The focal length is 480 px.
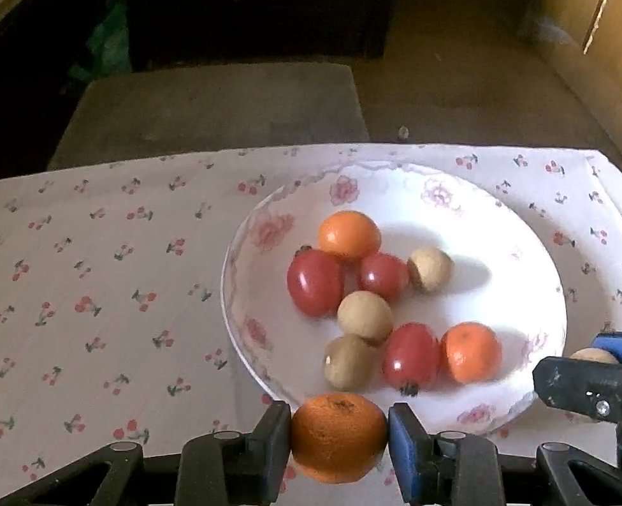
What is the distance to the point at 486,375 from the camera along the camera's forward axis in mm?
222

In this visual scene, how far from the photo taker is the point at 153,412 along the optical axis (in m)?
0.23

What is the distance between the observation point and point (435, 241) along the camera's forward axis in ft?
0.98

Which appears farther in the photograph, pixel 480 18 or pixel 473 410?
pixel 480 18

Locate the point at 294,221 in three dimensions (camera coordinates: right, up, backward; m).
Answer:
(-0.010, 0.019, -0.291)

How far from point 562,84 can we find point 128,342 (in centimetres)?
117.0

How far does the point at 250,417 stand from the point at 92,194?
0.21m

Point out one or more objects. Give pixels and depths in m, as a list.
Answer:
- white flowered plate [509,255]: 0.275 m
- small orange mandarin [338,438]: 0.137 m
- white cherry-print cloth [45,293]: 0.274 m
- brown stool [216,108]: 0.417 m

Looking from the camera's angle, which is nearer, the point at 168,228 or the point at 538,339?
the point at 538,339

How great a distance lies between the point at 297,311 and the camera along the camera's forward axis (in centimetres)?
26.1

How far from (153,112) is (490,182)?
11.84 inches

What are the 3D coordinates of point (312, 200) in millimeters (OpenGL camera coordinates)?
(1, 33, -297)

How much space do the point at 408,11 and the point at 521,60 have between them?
340 millimetres

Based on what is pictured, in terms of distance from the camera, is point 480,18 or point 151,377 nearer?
point 151,377

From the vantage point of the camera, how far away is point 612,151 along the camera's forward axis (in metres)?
0.86

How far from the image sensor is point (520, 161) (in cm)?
35.6

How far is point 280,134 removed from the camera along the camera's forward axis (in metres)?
0.39

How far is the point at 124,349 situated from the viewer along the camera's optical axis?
0.825 ft
